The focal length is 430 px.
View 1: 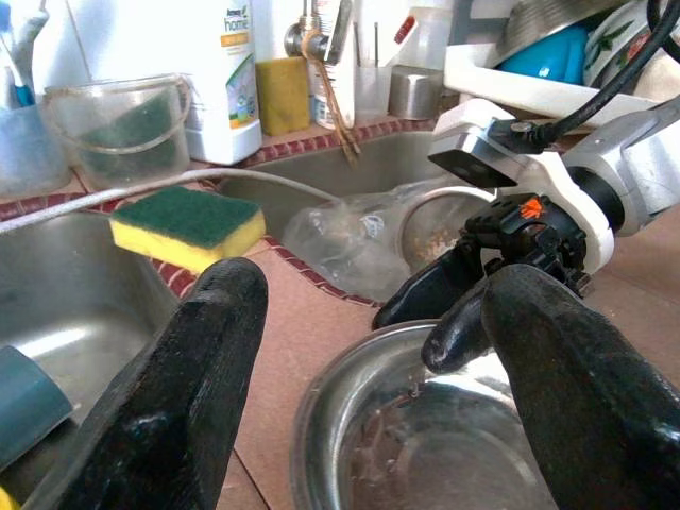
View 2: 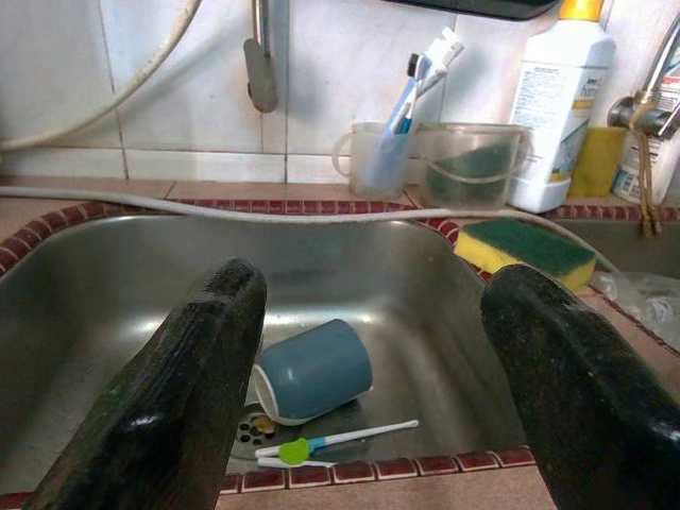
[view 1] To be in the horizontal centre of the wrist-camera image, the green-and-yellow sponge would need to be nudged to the right.
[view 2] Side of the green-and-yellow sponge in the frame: right.
